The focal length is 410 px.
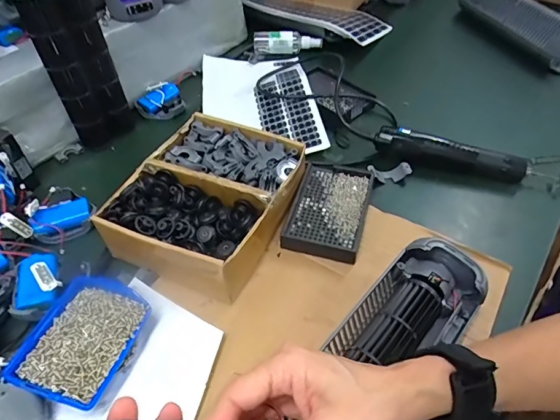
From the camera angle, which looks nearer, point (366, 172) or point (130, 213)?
point (130, 213)

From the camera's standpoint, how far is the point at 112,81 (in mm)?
577

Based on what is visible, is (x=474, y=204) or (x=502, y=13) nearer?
(x=474, y=204)

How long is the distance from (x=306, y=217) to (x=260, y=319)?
139 mm

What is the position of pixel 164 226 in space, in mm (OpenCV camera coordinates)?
(-123, 18, 434)

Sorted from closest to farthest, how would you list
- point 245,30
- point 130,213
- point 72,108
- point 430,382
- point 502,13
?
point 430,382
point 130,213
point 72,108
point 245,30
point 502,13

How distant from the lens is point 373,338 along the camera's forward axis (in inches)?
14.20

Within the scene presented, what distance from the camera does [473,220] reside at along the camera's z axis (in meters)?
0.499

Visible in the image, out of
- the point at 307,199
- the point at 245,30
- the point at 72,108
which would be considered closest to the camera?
the point at 307,199

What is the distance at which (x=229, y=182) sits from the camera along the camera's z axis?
0.453 m

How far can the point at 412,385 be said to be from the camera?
24.4 centimetres

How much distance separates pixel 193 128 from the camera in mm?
527

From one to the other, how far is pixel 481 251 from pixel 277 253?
233 millimetres

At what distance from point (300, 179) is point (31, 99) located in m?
0.387

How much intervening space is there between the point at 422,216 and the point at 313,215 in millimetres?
134

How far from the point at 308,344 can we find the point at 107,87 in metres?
0.444

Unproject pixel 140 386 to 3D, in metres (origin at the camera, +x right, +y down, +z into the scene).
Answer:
(-0.128, 0.162, 0.373)

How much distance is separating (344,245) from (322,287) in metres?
0.056

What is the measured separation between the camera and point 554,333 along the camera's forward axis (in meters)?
0.294

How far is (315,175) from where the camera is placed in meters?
0.539

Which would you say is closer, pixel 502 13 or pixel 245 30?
pixel 245 30

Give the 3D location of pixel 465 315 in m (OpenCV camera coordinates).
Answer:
(0.168, 0.095, 0.368)

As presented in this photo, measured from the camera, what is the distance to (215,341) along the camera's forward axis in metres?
0.396
